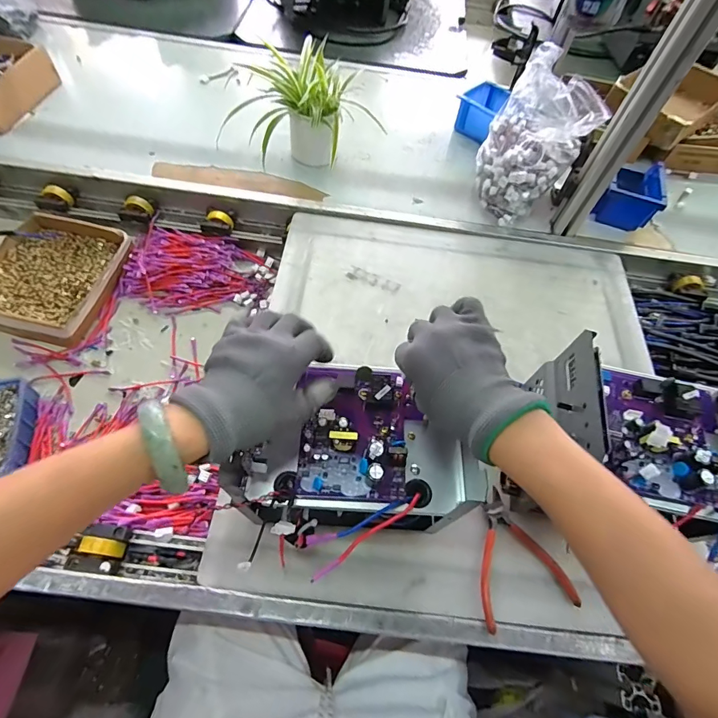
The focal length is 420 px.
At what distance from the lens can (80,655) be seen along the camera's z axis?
951mm

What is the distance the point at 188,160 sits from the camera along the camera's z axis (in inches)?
30.94

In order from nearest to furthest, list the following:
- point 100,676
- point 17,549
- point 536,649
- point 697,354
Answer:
point 17,549 < point 536,649 < point 697,354 < point 100,676

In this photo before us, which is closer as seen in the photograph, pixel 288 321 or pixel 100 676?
pixel 288 321

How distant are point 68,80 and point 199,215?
0.72 m

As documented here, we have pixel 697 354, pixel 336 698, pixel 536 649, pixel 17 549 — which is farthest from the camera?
pixel 697 354

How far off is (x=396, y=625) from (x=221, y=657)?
0.763 feet

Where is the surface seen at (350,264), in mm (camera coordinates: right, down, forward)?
(-14, -159, 699)

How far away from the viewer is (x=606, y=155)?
0.63 metres

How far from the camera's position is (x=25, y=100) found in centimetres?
80.8

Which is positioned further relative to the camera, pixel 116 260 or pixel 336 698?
pixel 116 260

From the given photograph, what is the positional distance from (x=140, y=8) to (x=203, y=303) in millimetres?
938

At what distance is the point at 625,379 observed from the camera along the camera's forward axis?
0.45 metres

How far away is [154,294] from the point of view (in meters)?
0.72

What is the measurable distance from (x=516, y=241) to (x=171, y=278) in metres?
0.61

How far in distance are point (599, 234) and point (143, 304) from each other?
826 millimetres

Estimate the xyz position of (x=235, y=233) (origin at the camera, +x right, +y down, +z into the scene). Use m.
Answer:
(-0.229, -0.231, 0.770)

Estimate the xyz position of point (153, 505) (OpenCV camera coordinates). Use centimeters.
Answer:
(-26.9, 19.2, 54.5)

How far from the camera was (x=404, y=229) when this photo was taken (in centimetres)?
74.0

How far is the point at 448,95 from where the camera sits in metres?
0.99

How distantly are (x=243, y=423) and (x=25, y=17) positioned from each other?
1269 millimetres

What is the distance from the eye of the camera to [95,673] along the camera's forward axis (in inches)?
37.83

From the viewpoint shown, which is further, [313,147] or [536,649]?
[313,147]
